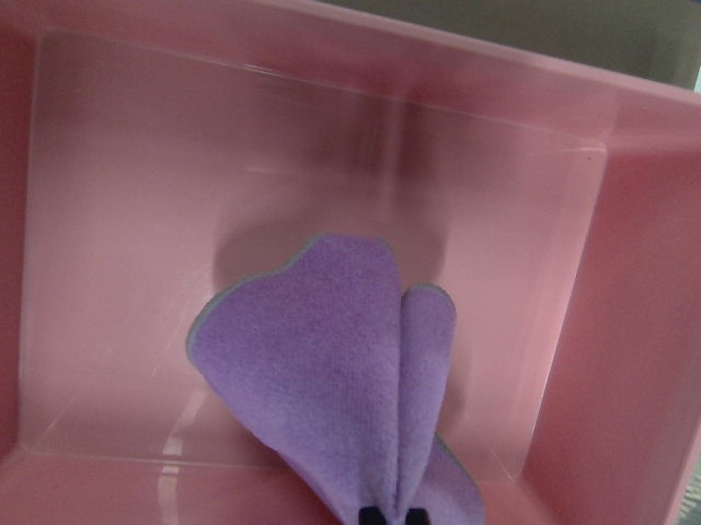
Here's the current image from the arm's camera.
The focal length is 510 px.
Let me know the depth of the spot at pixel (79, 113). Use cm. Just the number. 24.0
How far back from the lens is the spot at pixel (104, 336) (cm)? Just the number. 26.6
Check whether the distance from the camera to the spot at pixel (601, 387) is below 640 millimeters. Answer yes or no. Yes
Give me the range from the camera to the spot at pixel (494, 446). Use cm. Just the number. 31.8
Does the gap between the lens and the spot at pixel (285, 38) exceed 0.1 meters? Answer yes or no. Yes
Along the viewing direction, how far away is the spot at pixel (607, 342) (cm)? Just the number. 26.9
